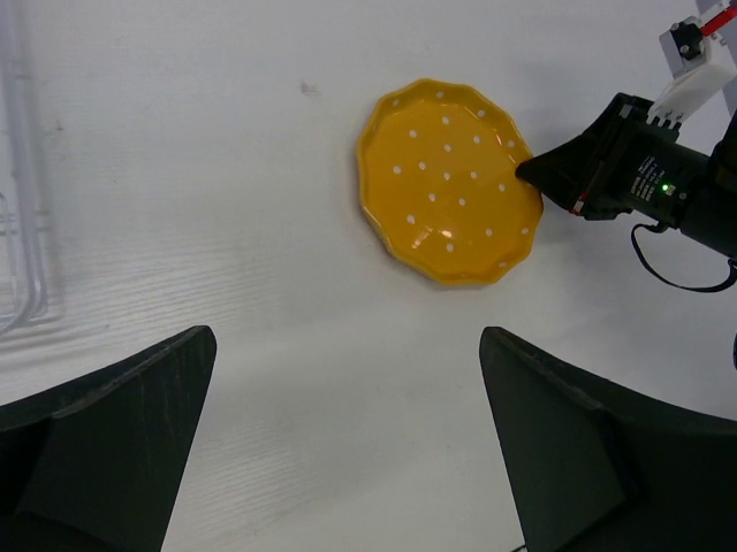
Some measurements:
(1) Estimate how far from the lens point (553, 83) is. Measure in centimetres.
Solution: around 50.1 cm
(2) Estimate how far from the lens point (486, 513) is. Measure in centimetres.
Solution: around 39.1 cm
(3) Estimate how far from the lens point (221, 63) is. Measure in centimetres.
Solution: around 36.3 cm
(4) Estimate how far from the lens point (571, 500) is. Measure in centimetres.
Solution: around 8.6 cm
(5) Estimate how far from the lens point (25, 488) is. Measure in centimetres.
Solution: around 6.7 cm
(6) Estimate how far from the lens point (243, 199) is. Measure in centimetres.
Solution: around 35.4 cm
